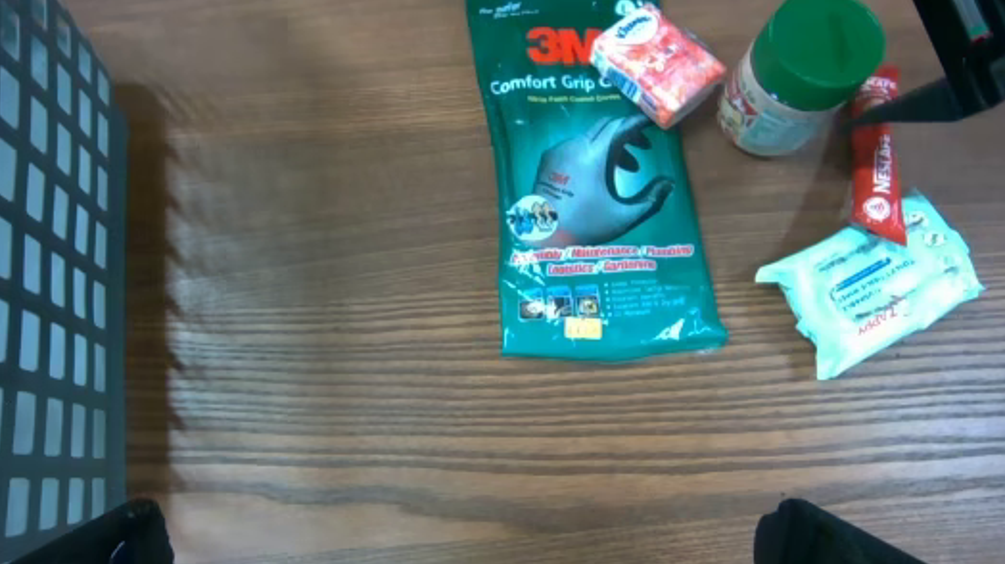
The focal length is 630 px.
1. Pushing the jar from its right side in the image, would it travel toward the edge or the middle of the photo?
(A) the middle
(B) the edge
A
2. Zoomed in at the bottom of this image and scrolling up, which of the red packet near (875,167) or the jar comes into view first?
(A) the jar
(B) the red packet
B
